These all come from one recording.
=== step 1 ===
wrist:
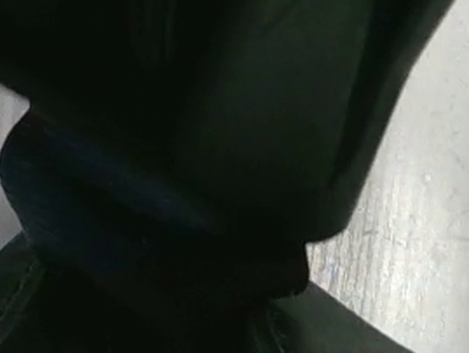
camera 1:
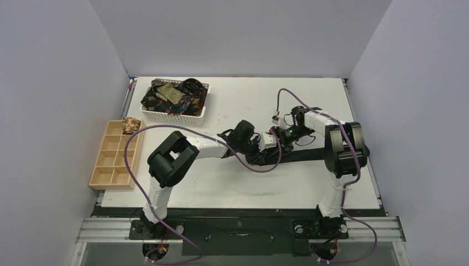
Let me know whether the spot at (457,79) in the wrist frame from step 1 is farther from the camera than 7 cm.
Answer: Yes.
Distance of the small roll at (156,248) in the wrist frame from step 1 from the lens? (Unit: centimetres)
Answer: 9.8 cm.
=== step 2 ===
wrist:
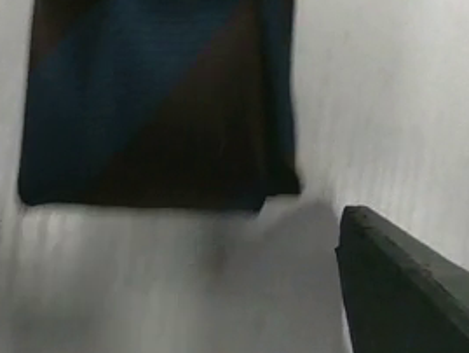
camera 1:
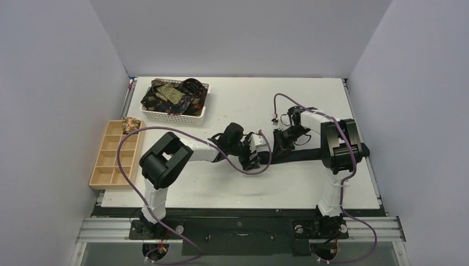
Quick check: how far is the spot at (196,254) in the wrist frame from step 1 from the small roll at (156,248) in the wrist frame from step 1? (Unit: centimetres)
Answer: 0.5 cm.
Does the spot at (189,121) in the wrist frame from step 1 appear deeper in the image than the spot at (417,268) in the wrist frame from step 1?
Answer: No.
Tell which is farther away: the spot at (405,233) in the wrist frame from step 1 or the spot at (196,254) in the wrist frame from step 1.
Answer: The spot at (405,233) in the wrist frame from step 1.
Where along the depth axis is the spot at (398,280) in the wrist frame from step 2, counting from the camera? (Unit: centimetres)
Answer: 11.1 cm.
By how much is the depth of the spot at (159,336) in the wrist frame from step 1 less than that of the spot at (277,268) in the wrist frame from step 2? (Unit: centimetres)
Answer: 4.8 cm.
